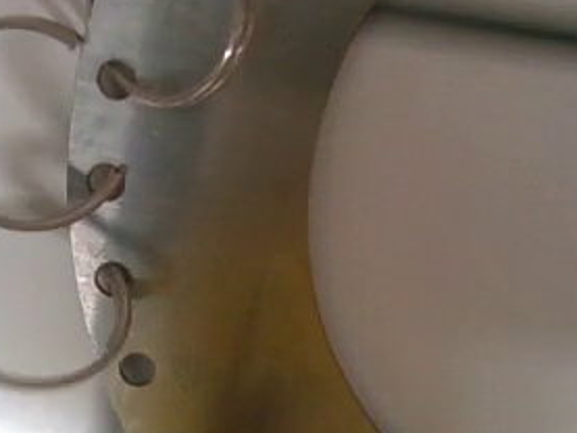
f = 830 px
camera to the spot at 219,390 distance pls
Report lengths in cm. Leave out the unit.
9.9
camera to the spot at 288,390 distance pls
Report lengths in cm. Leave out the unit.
9.9
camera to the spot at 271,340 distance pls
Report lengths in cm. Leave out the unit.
9.7
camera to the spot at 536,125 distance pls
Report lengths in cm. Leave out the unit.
9.2
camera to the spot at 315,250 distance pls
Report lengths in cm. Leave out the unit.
9.6
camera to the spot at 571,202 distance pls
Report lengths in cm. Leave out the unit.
9.5
